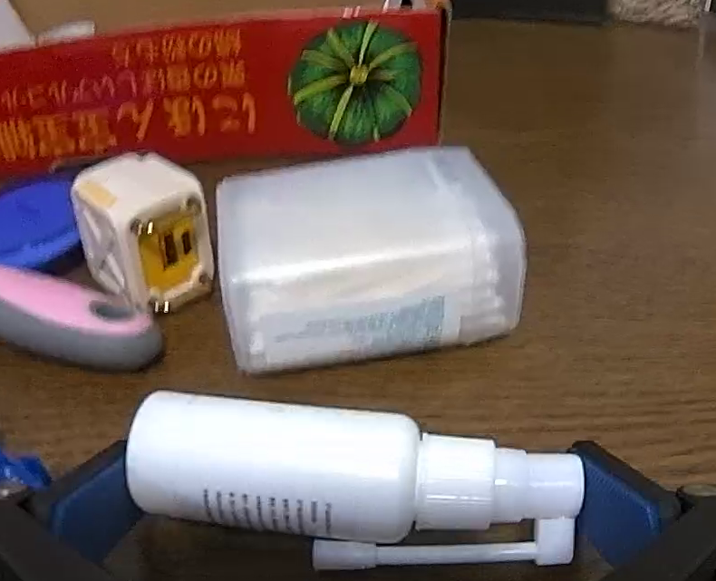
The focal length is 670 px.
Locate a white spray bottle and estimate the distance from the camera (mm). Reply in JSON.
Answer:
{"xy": [282, 466], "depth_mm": 118}

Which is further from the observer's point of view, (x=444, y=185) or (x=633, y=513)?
(x=444, y=185)

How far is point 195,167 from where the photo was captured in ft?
1.01

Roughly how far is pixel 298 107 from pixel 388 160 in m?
0.10

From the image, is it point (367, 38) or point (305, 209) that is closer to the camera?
point (305, 209)

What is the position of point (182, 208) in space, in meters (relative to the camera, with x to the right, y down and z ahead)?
(-0.056, -0.026, 0.209)

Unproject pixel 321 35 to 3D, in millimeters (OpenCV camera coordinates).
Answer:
(-16, -108, 271)

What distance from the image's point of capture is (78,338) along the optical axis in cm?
18.6

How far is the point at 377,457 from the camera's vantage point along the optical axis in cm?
11.8

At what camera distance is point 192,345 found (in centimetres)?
20.8

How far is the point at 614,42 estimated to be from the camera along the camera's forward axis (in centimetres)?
46.8

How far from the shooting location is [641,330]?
0.682 feet

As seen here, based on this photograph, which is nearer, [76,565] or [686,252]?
[76,565]

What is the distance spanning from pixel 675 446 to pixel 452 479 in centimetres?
8.6

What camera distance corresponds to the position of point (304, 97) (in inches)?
11.40

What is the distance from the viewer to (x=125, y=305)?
0.20 meters

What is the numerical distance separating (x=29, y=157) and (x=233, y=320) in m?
0.20

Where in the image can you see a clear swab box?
[367, 256]

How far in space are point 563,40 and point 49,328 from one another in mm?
425
